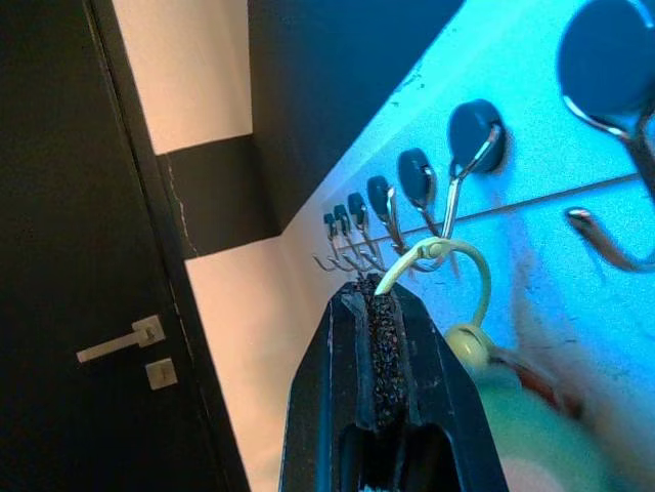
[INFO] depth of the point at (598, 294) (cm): 9.7
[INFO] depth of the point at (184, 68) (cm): 81.0
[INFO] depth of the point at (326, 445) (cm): 6.5
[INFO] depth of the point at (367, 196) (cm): 22.7
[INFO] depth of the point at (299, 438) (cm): 6.8
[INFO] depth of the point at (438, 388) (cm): 7.3
